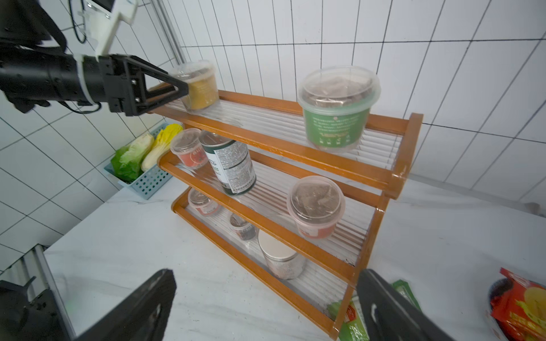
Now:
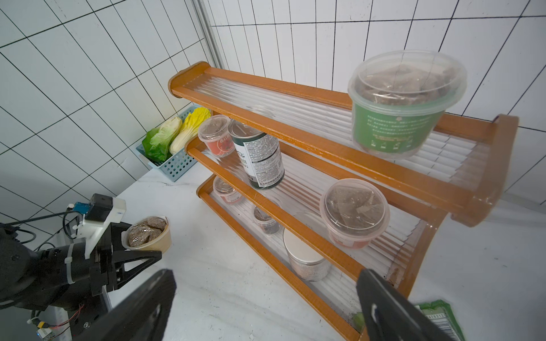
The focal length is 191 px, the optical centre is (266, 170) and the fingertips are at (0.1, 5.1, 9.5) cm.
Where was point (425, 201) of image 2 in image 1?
[367, 186]
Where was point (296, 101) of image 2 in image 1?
[261, 111]
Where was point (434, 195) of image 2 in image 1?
[367, 177]
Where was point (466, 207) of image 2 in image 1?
[389, 183]
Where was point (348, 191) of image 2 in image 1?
[310, 187]
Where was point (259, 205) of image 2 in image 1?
[234, 211]
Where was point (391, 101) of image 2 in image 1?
[327, 105]
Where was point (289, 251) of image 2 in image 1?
[265, 252]
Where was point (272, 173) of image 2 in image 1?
[243, 178]
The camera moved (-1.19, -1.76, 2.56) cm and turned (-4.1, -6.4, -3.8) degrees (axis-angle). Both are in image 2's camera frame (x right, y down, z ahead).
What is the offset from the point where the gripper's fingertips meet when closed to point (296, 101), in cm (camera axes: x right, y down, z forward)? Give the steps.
Same point in image 1: (261, 111)
Lens distortion: small
Without the rotation = (261, 111) rotated by (4.1, 6.4, 3.8) degrees = (287, 96)
Disparity in x = 287 - 296 = -9 px, too small to triangulate
Depth ≈ 28.7 cm
Right of the camera ≈ 4.4 cm
Down from the camera ≈ -9.7 cm
Offset = (right, down, depth) - fingertips = (4.4, -9.7, 28.7) - (0.1, 5.1, 9.5) = (4.3, -14.8, 19.2) cm
Between the fingers? no
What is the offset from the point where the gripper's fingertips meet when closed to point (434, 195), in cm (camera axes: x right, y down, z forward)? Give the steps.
Same point in image 1: (367, 177)
Lens distortion: small
Without the rotation = (367, 177) rotated by (4.1, 6.4, 3.8) degrees = (396, 171)
Disparity in x = 396 - 434 = -38 px
Pixels from centre = 396 - 266 = 130 px
Depth = (focal length · move right - pixels from centre · move ahead) / disparity = (191 · (-1.19) - 130 · 2.56) / (-38) = (-227.29 - 332.8) / (-38) = -560.09 / (-38) = 14.7 cm
Right of the camera = (x - centre x) · depth / focal length = (434 - 266) · 14.7 / 191 = 12.9 cm
Down from the camera = (y - centre y) · depth / focal length = (195 - 170) · 14.7 / 191 = 1.9 cm
Offset = (right, down, depth) - fingertips = (12.9, 1.9, 14.7) - (0.1, 5.1, 9.5) = (12.8, -3.2, 5.2) cm
Between the fingers? no
